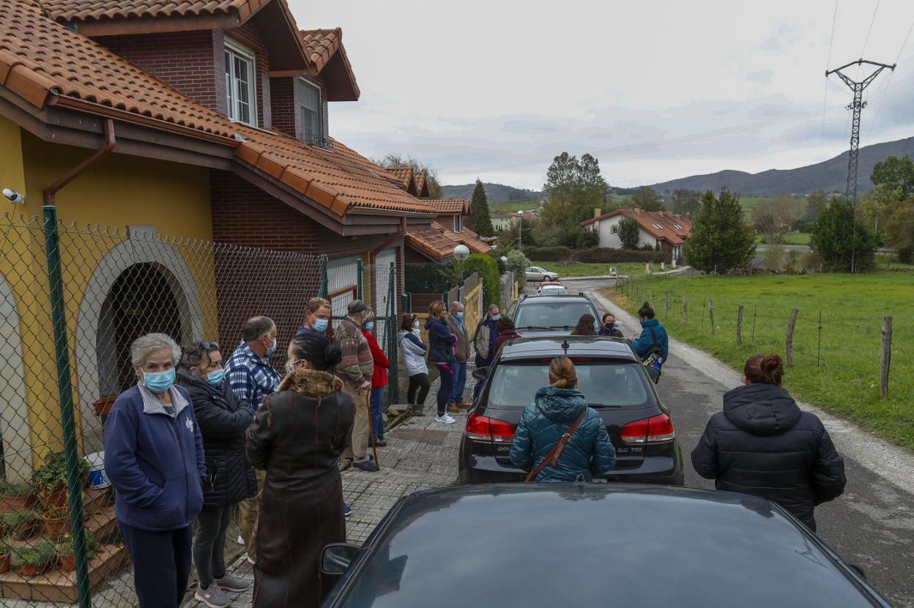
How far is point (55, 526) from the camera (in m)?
4.523
